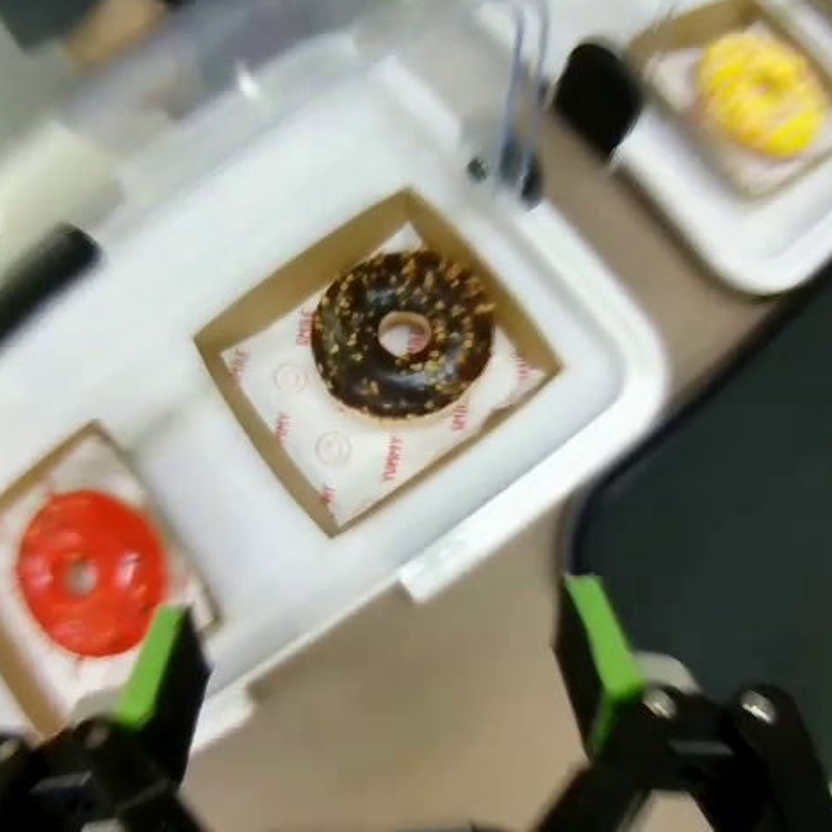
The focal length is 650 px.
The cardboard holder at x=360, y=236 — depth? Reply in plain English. In this image, the depth of the cardboard holder at x=360, y=236 is roughly 13.3 in.
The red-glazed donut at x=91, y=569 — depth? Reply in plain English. In this image, the depth of the red-glazed donut at x=91, y=569 is roughly 12.5 in.
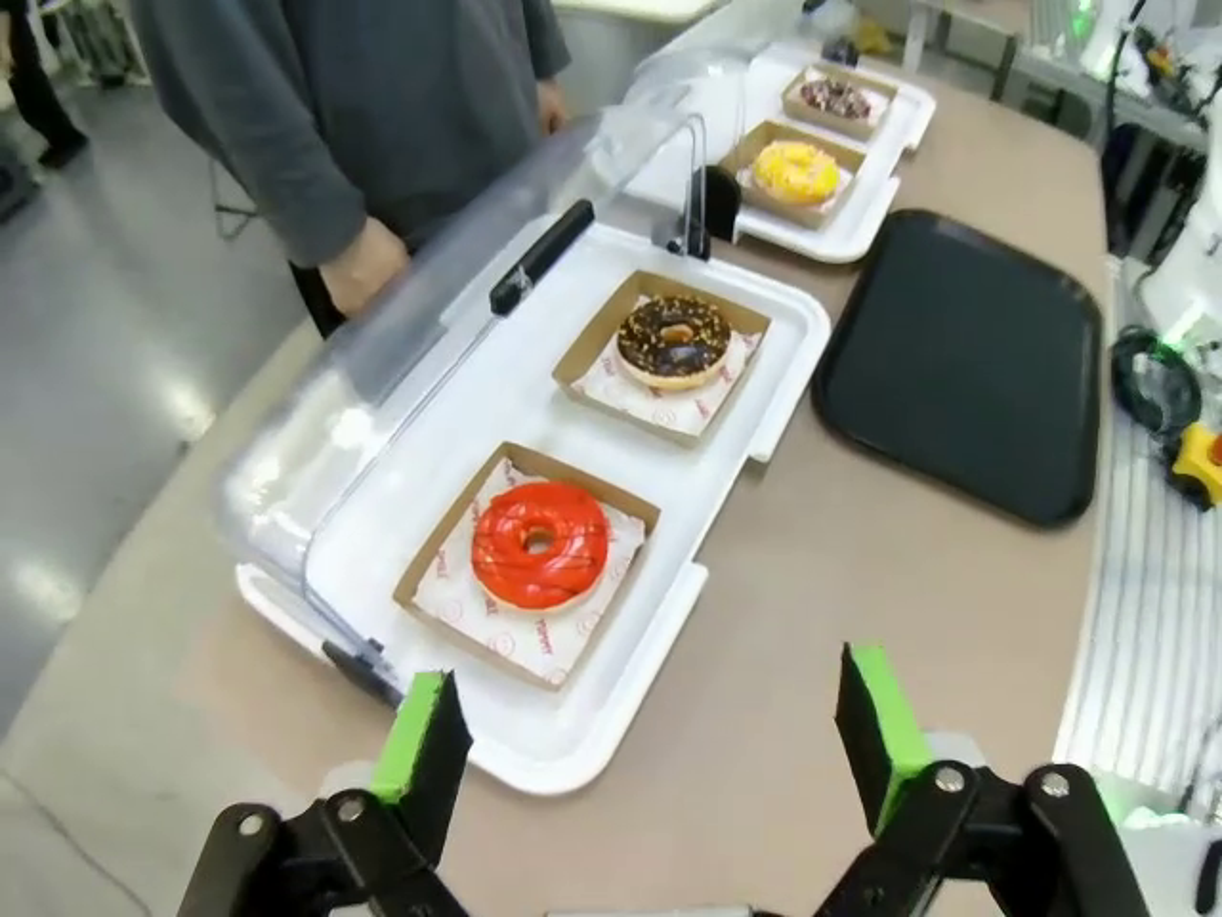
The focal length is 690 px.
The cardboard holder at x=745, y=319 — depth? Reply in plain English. In this image, the depth of the cardboard holder at x=745, y=319 is roughly 22.6 in.
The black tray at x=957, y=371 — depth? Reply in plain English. In this image, the depth of the black tray at x=957, y=371 is roughly 22.4 in.
